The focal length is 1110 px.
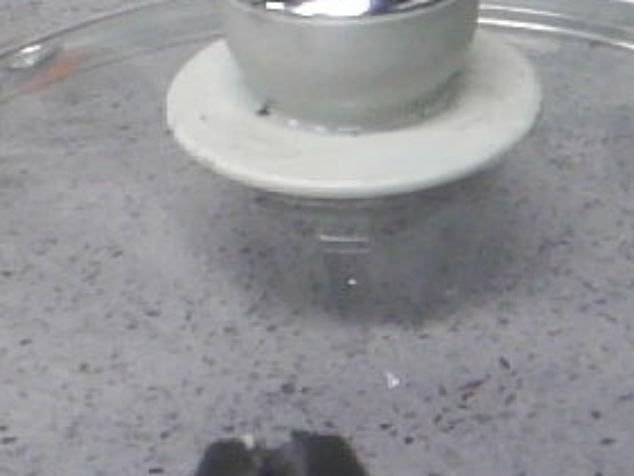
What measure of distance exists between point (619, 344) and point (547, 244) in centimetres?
3.3

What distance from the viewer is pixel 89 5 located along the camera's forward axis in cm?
34.7

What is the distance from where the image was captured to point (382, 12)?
178 millimetres

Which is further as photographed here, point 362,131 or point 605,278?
point 605,278

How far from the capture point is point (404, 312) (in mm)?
213

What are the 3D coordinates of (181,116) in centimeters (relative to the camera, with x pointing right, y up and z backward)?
(-2.4, 2.2, -19.9)

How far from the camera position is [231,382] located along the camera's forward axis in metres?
0.20

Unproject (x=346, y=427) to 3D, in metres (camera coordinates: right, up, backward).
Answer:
(0.005, -0.032, -0.188)

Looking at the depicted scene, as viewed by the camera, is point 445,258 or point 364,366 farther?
point 445,258

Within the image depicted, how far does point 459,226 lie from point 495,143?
0.168ft

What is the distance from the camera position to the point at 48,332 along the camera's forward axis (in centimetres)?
21.2

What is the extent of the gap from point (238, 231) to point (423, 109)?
61 mm

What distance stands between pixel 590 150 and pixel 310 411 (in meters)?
0.11

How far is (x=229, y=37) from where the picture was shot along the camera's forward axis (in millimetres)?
195

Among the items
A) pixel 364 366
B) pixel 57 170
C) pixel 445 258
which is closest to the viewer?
pixel 364 366

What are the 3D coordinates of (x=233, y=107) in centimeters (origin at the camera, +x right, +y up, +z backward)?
(-1.5, 2.4, -19.9)

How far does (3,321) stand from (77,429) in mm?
37

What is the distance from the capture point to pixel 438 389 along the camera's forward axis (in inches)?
7.68

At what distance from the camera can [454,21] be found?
0.608ft

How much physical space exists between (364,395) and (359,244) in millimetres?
47

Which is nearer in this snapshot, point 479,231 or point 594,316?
point 594,316

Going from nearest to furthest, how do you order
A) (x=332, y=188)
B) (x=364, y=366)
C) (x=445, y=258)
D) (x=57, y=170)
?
(x=332, y=188), (x=364, y=366), (x=445, y=258), (x=57, y=170)

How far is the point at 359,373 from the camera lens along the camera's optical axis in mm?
199
